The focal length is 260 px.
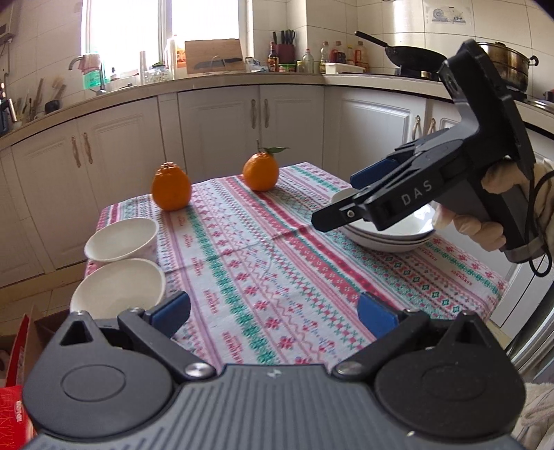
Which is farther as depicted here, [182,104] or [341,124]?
[341,124]

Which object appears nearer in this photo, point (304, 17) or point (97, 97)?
point (97, 97)

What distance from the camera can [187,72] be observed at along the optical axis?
1220 millimetres

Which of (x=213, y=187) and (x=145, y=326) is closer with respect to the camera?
(x=145, y=326)

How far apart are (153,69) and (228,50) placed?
471 mm

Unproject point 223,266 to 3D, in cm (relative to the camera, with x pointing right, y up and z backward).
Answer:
(-6.9, -4.5, -34.4)

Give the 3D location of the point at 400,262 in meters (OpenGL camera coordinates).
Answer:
(0.180, -0.042, -0.338)

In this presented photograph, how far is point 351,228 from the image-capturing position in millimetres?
344

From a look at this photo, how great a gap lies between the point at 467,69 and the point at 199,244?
15.27 inches

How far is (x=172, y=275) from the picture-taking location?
32.3 cm

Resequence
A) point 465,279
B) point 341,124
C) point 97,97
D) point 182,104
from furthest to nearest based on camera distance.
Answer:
1. point 341,124
2. point 182,104
3. point 97,97
4. point 465,279

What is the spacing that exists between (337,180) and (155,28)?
156.4 centimetres

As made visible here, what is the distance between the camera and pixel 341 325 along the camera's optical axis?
0.252m

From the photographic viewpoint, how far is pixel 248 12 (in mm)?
1256

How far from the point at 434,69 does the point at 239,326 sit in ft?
4.100

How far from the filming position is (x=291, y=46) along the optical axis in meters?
1.358

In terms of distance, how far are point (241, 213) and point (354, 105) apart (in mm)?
932

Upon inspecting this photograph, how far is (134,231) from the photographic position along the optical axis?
34.7 centimetres

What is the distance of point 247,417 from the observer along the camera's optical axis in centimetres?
4.3

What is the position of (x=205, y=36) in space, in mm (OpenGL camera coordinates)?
(-448, 1271, -1273)

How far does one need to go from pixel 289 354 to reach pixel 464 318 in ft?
0.600

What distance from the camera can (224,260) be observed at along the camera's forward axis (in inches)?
13.87

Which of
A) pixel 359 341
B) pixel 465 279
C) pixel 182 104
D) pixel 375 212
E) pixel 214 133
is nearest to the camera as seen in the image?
pixel 375 212
